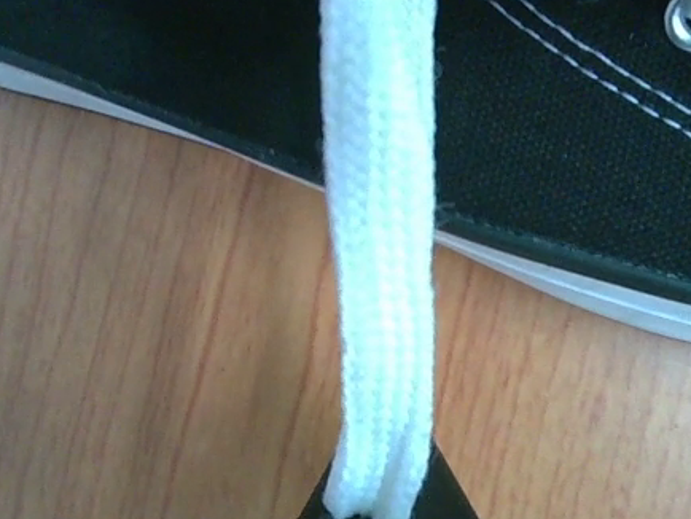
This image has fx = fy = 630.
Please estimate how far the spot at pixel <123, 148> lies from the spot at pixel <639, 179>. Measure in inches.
3.6 in
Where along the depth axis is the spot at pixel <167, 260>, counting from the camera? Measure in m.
0.120 m
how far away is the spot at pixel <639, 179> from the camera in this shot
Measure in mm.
83 mm
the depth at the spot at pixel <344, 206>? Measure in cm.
6.3 cm
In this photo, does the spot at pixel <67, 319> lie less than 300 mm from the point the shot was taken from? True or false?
true
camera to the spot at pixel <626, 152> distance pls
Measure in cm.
8.4 cm
